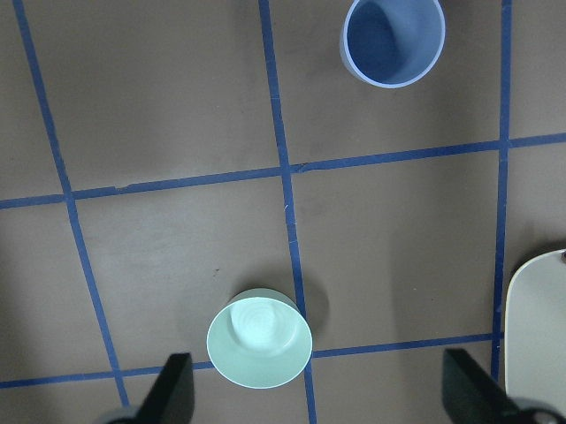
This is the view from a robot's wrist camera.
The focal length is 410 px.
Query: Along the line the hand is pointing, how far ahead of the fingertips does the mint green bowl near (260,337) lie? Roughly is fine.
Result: 33 centimeters.
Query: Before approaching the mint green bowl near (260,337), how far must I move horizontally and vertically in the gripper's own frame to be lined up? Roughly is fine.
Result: Left 4 centimeters / down 14 centimeters.
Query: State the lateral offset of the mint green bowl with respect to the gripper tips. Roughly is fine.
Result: Left 4 centimeters.
